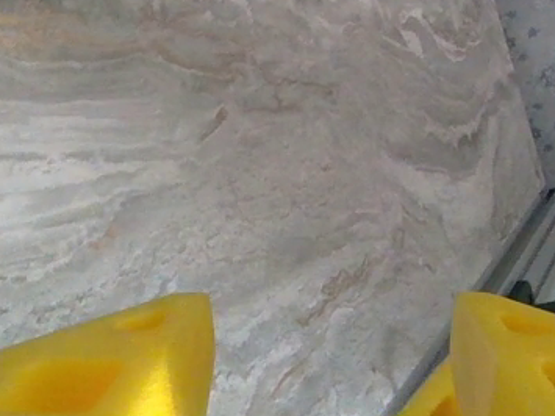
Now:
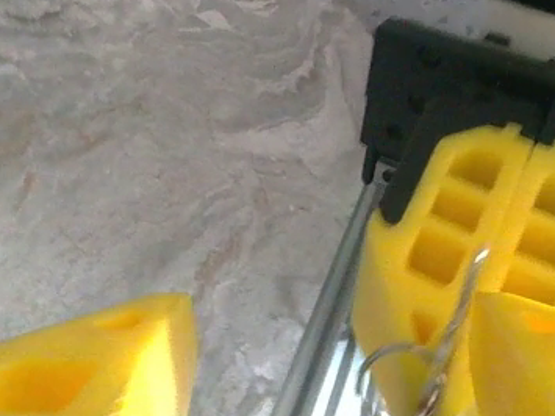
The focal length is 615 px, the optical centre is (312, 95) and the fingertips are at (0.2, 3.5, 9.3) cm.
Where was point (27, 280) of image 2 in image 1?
[186, 216]
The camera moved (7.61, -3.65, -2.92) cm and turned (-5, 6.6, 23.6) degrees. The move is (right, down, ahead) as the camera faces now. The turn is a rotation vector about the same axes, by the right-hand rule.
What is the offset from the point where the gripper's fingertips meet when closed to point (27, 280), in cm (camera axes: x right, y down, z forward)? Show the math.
Same point in image 1: (186, 216)
Lens distortion: small
Corrected for the turn = (186, 216) rotated by (5, -6.6, -23.6) degrees = (164, 220)
Shift in x = 164 - 27 = 137 px
Pixels from centre = 164 - 312 = -148 px
Depth = (focal length · move right - pixels from centre · move ahead) / shift = (615 · 7.61 - (-148) · (-2.92)) / 137 = (4680.15 - 432.16) / 137 = 4247.99 / 137 = 31.0 cm
Right of the camera ≈ -14.5 cm
Down from the camera ≈ 9.4 cm
Offset = (right, down, depth) - fingertips = (-14.5, 9.4, 31.0) - (0.2, 3.5, 9.3) = (-14.7, 5.9, 21.7) cm
Between the fingers? no
